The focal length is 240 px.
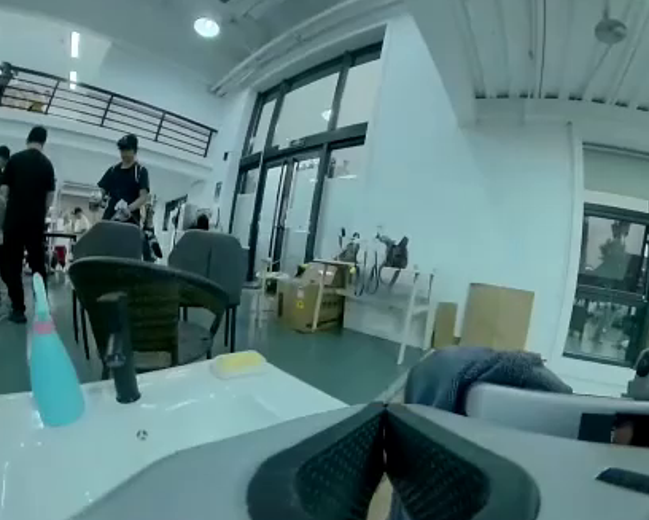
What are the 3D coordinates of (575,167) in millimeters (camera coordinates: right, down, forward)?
(2261, -968, 1435)

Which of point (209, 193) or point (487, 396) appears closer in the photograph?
point (487, 396)

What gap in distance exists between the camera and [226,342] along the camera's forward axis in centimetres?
179.2

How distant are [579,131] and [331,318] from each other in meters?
3.328

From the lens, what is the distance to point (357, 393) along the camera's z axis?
126.2cm

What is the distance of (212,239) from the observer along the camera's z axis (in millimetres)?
1331

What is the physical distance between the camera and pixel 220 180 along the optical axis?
207.08 inches

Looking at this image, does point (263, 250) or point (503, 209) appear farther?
point (263, 250)

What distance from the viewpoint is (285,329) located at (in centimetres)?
242.4

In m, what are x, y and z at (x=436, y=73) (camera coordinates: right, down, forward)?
(1.266, -2.407, 2.431)

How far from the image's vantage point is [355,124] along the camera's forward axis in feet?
11.259

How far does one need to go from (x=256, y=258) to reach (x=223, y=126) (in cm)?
353.7

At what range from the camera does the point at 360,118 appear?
11.405 ft

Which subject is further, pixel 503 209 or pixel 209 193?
pixel 209 193

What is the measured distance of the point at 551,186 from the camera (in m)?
1.587

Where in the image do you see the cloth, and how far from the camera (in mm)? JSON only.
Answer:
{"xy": [485, 366], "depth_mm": 105}

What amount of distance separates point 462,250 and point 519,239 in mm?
567

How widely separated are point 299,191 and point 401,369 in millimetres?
3410
